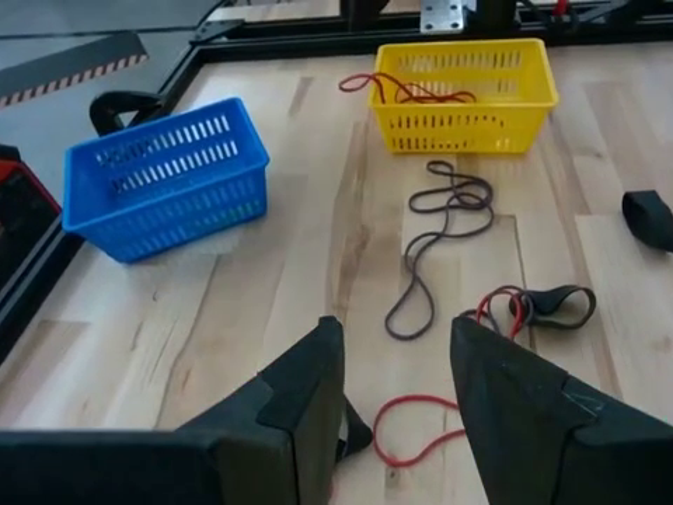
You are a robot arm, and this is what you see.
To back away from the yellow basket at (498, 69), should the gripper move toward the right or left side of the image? Left.
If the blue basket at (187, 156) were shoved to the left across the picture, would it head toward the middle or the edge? The edge.
